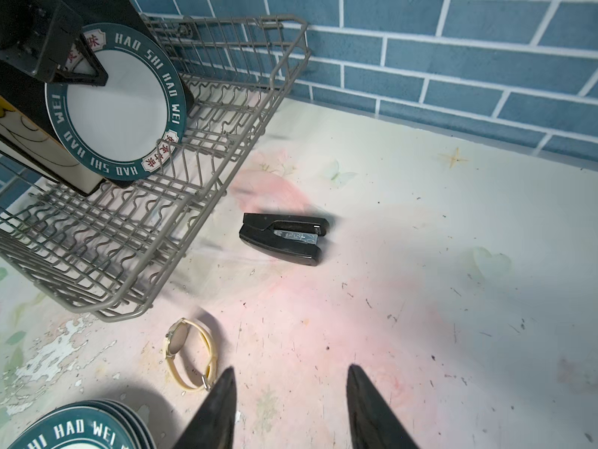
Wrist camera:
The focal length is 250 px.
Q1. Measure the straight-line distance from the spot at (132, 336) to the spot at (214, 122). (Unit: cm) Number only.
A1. 33.9

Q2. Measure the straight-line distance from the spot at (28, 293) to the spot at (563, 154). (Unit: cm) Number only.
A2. 74.3

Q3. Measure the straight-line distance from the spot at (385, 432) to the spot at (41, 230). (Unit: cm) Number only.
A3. 54.5

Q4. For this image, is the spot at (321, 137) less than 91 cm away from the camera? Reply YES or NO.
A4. YES.

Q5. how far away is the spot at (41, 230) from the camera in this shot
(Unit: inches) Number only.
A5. 15.1

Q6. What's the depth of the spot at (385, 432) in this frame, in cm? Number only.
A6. 6.3

